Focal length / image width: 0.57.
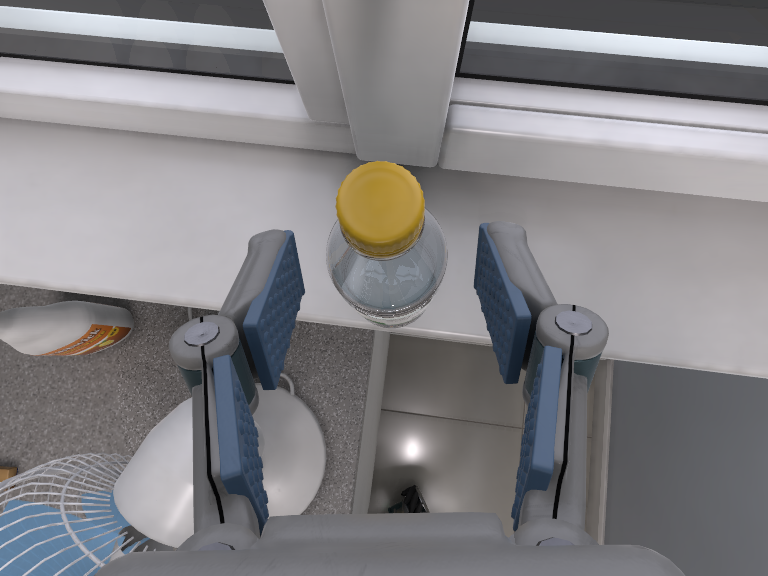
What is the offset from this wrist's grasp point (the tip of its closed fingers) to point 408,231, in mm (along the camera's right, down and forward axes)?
(7, -17, 15)

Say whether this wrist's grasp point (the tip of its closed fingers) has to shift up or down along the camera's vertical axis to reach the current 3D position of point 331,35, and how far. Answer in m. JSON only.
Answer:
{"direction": "up", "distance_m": 0.115}

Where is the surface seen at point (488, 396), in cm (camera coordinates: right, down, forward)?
(36.0, 37.3, 154.4)

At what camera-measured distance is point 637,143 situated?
10.78 inches

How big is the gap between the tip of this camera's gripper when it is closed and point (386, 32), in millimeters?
129

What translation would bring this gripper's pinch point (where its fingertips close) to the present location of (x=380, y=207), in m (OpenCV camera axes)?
(-0.002, -0.025, 0.016)

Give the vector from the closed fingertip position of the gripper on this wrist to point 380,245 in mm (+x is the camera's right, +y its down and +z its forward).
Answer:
(-2, -12, 16)

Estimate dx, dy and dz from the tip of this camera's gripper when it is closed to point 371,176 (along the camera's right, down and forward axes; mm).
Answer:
(-5, -36, 18)

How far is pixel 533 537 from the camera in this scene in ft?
0.211

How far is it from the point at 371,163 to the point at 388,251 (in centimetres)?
3.1

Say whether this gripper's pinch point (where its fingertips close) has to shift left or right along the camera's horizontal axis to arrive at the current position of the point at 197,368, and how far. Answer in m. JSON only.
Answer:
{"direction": "left", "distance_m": 0.042}

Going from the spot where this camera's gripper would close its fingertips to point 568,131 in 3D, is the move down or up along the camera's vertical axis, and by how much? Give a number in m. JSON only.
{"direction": "up", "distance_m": 0.094}

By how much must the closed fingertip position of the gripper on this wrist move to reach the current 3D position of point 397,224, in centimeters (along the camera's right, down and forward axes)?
(0.4, -1.9, 1.5)

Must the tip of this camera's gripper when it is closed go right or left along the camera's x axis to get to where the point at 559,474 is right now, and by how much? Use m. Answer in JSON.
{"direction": "right", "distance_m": 0.029}

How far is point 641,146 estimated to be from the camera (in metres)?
0.274

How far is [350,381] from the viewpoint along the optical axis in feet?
2.206

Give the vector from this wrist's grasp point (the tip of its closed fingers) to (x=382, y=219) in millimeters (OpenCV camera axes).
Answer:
(-2, -21, 16)

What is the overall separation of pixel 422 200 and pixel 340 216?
0.093ft

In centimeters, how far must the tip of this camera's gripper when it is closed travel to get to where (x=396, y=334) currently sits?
145.3

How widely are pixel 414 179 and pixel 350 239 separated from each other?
0.100 ft
